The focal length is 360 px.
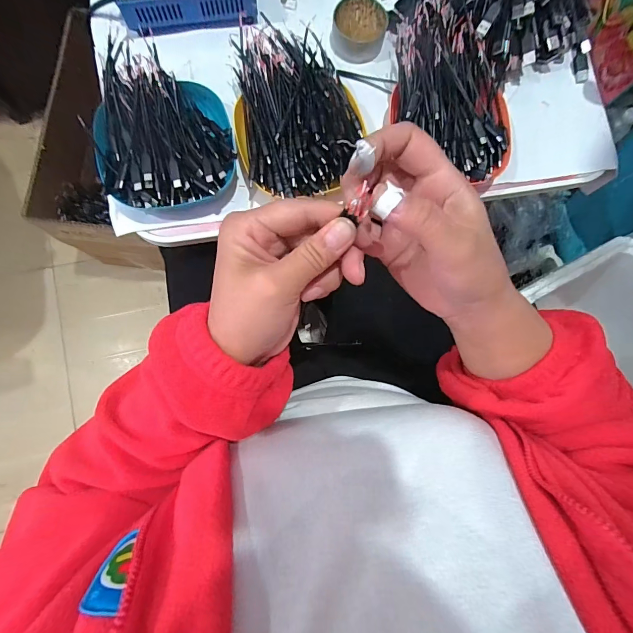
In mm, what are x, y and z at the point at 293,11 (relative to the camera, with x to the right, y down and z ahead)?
(-28, -372, 448)

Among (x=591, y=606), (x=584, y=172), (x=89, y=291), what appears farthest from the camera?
(x=89, y=291)

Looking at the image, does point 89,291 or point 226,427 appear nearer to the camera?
point 226,427

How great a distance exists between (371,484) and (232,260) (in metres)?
0.165

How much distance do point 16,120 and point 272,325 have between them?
1.100 m

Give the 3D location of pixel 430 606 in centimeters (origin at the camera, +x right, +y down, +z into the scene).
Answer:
(5.6, 14.1, 16.8)

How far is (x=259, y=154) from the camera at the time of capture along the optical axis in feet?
1.235

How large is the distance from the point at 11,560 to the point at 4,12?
0.837 meters

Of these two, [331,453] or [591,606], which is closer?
[591,606]

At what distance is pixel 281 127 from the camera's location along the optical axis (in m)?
0.369

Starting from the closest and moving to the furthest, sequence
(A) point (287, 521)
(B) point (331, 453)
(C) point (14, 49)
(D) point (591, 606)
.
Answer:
(D) point (591, 606), (A) point (287, 521), (B) point (331, 453), (C) point (14, 49)

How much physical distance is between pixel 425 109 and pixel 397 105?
0.117ft

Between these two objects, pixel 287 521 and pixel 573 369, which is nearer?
pixel 287 521

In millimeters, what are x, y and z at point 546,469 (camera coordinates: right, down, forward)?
(148, 98, 223)

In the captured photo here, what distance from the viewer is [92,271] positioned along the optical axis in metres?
0.912

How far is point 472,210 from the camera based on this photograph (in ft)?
0.687

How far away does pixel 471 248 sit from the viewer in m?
0.197

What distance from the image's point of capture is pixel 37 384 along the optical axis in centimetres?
85.4

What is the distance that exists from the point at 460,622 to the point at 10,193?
46.32 inches

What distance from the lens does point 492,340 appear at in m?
0.253

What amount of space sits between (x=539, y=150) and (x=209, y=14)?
1.366 ft

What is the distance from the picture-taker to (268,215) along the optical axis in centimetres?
20.6

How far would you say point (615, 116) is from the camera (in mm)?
805
